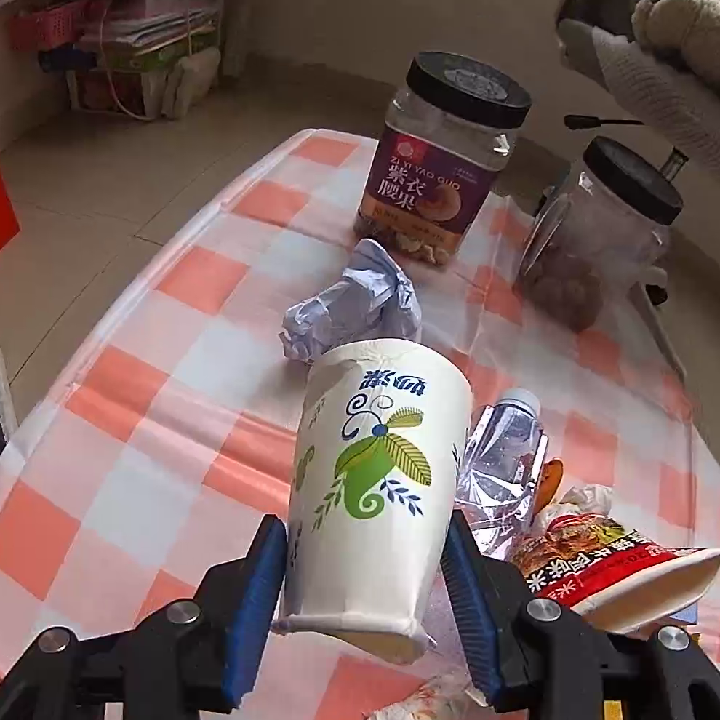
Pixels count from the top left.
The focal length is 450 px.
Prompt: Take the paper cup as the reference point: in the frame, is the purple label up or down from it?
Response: up

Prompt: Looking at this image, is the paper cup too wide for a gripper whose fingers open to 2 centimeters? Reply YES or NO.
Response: YES.

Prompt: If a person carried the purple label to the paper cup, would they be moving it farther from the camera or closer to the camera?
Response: closer

